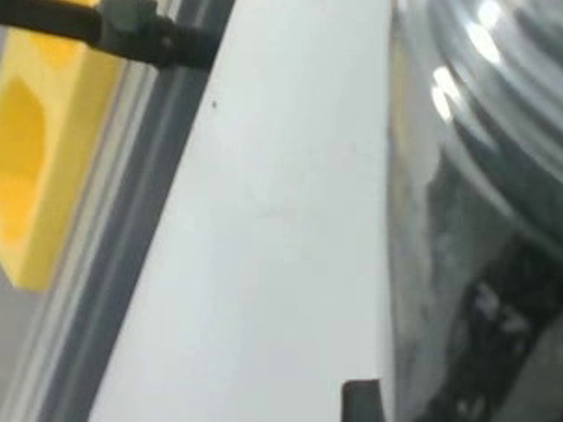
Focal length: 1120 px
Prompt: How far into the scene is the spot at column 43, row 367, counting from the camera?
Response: 80.9 centimeters

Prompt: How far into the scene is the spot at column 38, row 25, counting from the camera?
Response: 60.8 centimeters

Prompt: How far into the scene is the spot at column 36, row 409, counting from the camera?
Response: 81.0 centimeters

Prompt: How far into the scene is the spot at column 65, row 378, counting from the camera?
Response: 80.4 centimeters

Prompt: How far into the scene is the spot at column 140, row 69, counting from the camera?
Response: 75.3 centimeters

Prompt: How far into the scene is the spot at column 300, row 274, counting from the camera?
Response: 53.0 centimeters

